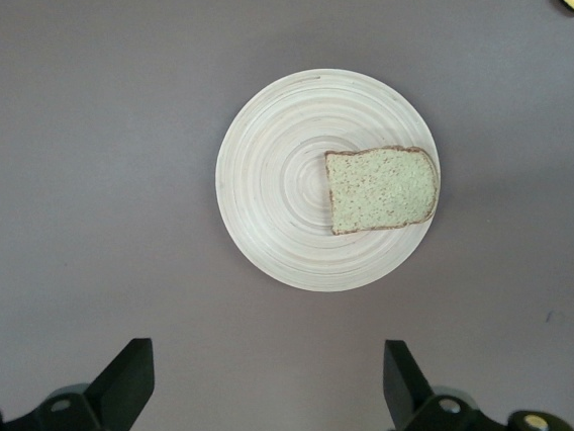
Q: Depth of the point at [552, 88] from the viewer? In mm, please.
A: 524mm
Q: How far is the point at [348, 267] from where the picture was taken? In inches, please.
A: 22.4in
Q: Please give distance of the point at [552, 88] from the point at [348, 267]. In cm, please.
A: 37.2cm
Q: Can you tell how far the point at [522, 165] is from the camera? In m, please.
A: 0.546m
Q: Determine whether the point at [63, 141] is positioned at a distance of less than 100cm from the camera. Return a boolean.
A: true
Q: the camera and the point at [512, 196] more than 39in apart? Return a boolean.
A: false
